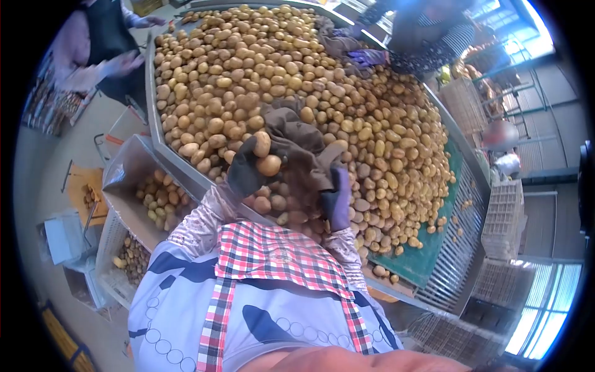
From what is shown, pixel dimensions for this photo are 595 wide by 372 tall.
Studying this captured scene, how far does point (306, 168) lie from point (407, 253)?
0.614m

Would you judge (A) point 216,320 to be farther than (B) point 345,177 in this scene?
No

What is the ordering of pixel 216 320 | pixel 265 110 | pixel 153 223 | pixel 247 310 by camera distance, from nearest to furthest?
1. pixel 216 320
2. pixel 247 310
3. pixel 265 110
4. pixel 153 223

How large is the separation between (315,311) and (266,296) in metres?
0.066

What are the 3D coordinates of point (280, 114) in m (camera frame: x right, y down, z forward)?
(-0.066, -0.213, 0.510)

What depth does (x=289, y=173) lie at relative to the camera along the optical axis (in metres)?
0.542

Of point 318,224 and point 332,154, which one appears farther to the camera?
point 318,224

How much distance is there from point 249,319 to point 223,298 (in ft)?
0.124

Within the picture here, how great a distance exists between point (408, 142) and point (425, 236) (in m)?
0.497

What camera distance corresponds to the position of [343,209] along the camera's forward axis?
0.424 metres

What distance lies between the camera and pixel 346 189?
16.92 inches

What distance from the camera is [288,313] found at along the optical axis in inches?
7.49

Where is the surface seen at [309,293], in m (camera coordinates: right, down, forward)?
(0.008, 0.139, 0.228)

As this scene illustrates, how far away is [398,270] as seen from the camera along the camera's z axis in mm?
691

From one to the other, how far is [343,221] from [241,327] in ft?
1.071

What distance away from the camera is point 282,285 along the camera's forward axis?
21.9 cm

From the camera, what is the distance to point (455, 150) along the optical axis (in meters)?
0.841

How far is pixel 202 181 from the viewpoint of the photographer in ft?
1.508

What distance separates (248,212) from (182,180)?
0.278 metres

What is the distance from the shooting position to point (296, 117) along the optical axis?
0.546 metres

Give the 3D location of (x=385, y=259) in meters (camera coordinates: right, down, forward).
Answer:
(0.330, 0.281, 0.680)

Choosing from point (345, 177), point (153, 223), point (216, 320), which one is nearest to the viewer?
point (216, 320)

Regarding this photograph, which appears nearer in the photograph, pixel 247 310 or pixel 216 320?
pixel 216 320
